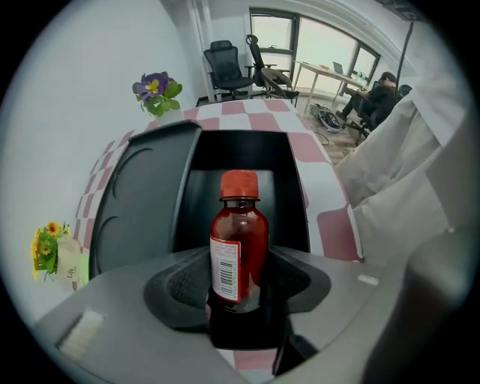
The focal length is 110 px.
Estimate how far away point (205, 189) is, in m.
0.17
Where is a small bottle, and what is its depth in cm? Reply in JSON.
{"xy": [238, 234], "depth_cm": 7.6}
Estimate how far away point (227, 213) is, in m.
0.09
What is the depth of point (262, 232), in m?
0.08
